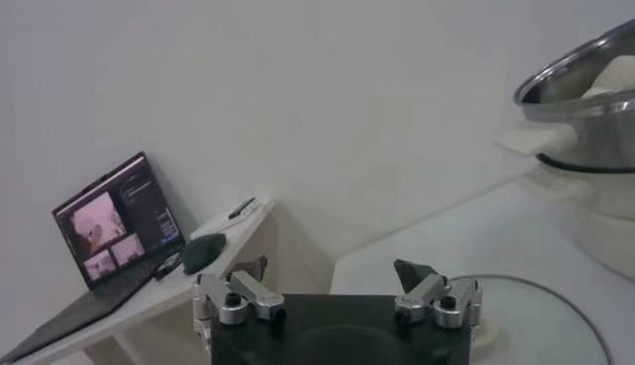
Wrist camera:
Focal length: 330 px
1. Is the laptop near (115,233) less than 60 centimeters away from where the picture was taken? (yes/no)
No
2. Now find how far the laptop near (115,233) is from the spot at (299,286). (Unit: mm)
Around 495 millimeters
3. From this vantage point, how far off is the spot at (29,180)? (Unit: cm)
Around 87.6 centimeters
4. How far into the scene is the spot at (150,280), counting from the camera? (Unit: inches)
Around 25.0 inches
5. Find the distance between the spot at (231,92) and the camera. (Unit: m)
Around 0.714 meters
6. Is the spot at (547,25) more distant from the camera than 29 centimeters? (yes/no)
Yes
